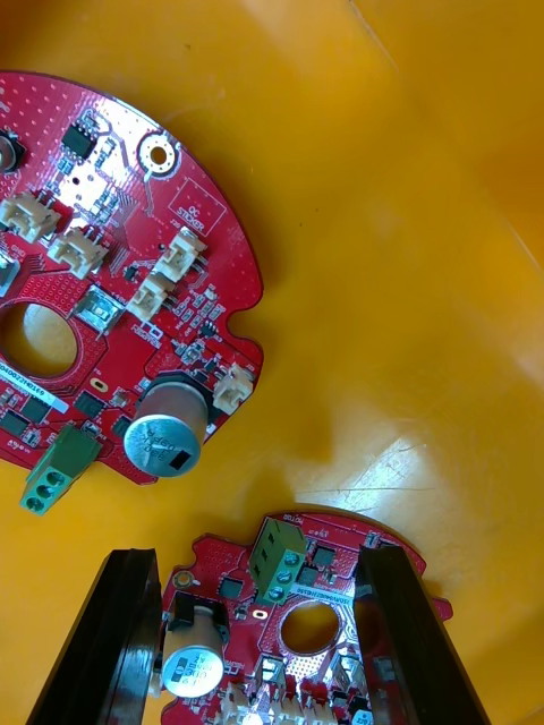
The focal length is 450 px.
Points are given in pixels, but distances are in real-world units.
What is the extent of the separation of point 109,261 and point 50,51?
0.146 ft

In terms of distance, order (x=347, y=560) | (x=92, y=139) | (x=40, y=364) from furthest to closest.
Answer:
1. (x=347, y=560)
2. (x=40, y=364)
3. (x=92, y=139)

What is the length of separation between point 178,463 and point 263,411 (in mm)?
32

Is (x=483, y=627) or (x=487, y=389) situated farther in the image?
(x=483, y=627)

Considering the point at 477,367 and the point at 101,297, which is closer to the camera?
the point at 101,297

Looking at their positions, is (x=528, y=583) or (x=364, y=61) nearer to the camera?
(x=364, y=61)

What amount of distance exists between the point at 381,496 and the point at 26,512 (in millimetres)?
101

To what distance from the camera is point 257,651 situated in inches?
5.21

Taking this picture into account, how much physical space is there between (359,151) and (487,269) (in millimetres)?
43

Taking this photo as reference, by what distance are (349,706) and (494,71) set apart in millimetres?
173

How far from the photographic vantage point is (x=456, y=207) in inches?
4.13

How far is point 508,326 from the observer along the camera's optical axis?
11.5 cm

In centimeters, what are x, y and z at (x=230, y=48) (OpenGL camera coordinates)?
(-0.6, 6.3, -9.2)

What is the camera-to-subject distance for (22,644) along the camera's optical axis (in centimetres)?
13.8

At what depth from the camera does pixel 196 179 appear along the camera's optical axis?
3.34 inches

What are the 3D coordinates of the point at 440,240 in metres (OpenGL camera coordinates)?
(0.043, 0.027, -0.107)

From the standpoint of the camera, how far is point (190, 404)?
0.096m

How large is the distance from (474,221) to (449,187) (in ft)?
0.034

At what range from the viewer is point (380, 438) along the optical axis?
0.123 m

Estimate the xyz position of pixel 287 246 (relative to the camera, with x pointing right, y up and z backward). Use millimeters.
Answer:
(6, 25, -105)

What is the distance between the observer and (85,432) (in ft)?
0.361

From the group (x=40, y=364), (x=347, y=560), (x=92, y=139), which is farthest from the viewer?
(x=347, y=560)

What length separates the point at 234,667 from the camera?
0.131 m
